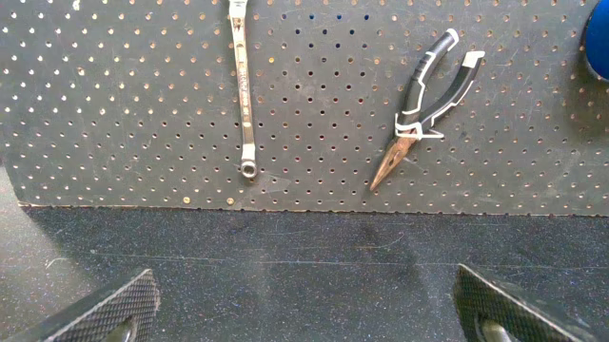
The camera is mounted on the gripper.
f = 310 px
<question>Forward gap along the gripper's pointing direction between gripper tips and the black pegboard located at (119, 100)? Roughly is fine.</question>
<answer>about 0.24 m</answer>
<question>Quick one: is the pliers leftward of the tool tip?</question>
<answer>no</answer>
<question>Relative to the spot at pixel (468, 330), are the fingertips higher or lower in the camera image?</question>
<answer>higher</answer>
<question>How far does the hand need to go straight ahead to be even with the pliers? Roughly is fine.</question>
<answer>about 0.23 m</answer>
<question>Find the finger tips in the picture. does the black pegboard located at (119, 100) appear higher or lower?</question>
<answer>higher</answer>
